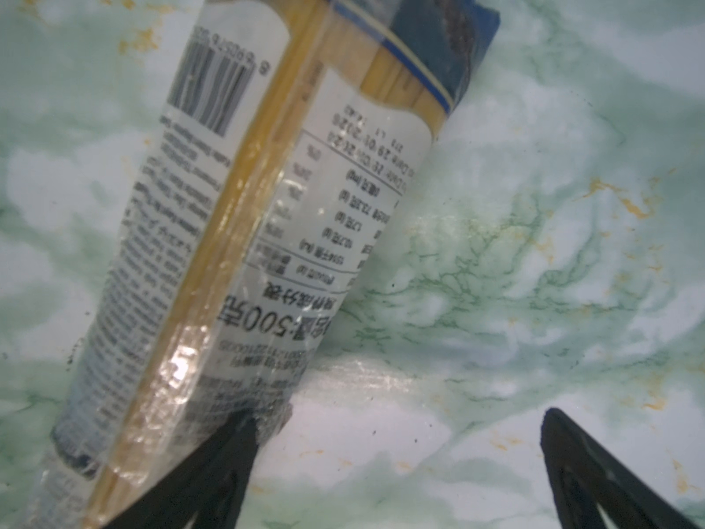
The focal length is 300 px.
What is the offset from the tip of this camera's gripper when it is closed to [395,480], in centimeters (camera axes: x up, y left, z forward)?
(-3.9, -0.6, 3.4)

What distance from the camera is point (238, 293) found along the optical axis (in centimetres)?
8.1

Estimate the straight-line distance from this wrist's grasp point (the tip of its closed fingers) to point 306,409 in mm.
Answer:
45

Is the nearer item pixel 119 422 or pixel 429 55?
pixel 429 55

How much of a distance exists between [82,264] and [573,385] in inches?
7.67

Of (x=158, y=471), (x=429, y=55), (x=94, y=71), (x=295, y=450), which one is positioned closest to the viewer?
(x=429, y=55)

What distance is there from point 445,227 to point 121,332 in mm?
101

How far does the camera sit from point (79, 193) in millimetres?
119

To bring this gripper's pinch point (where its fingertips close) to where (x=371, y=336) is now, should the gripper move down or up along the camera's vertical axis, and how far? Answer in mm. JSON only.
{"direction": "up", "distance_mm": 21}

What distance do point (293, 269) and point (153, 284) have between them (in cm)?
3.6

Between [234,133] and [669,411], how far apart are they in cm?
19.0

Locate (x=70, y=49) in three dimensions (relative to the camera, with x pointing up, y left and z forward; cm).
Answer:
(6.6, 9.0, 11.0)

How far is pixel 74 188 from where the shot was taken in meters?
0.119

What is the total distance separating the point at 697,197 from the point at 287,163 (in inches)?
5.77

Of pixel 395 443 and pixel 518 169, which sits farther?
pixel 395 443

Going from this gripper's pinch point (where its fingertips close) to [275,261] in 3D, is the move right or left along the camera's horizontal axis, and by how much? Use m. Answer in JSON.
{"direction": "left", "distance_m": 0.032}

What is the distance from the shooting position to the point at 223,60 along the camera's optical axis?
0.255 feet

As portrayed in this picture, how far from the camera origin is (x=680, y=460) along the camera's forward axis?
113mm

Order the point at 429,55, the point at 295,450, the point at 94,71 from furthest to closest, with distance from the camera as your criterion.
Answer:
the point at 295,450 > the point at 94,71 > the point at 429,55

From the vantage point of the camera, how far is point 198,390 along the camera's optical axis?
8.6cm

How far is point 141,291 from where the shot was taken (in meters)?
0.086

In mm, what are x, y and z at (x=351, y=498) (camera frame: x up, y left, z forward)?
(-95, -1, 132)

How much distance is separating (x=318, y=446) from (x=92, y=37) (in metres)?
0.158

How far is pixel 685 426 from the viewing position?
11.0cm

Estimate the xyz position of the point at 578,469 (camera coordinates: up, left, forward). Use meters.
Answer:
(-0.048, -0.056, 0.067)

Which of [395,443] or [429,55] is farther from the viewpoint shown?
[395,443]

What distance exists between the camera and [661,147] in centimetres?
9.2
